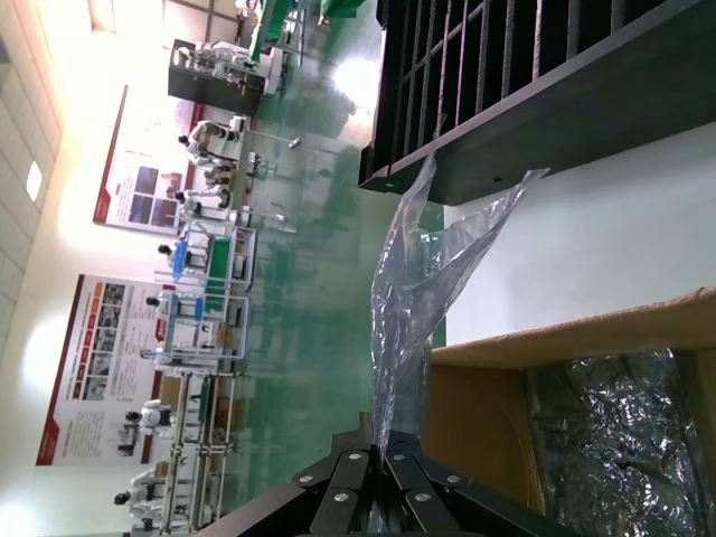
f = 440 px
**In this picture, how far from the camera is pixel (220, 305)?
A. 15.06 m
B. 10.06 m
C. 6.72 m
D. 4.49 m**
C.

**How far into the scene is pixel (625, 340), counting from the camera?
A. 0.31 m
B. 0.17 m
C. 0.10 m
D. 0.55 m**
A.

**Find the distance between pixel (519, 355) and pixel (269, 75).
A. 15.43 m
B. 7.02 m
C. 10.41 m**
B.

**Looking at this photo, is pixel (562, 263) or pixel (185, 462) farther from where the picture was taken?
A. pixel (185, 462)
B. pixel (562, 263)**
A.

